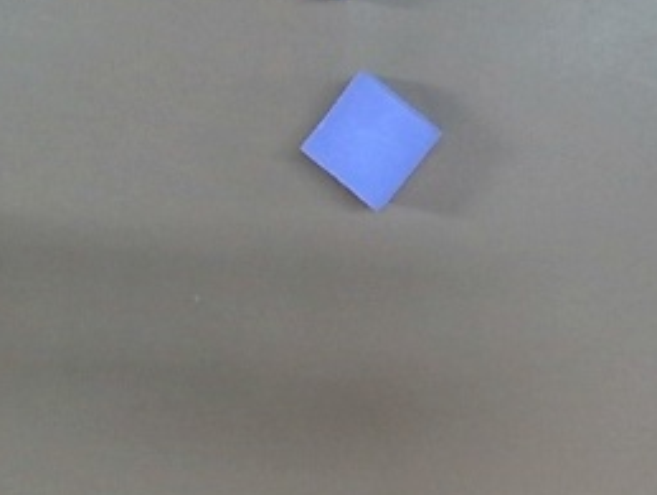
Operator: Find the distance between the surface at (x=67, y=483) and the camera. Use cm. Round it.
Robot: 73 centimeters
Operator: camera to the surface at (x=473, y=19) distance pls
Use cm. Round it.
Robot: 63 centimeters
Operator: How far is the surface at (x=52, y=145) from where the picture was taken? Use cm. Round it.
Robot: 69 centimeters
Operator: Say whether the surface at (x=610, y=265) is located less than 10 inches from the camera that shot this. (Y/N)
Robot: N
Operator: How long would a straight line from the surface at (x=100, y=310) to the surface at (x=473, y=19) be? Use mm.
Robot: 320 millimeters
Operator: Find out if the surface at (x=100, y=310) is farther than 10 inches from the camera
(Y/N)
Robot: Y
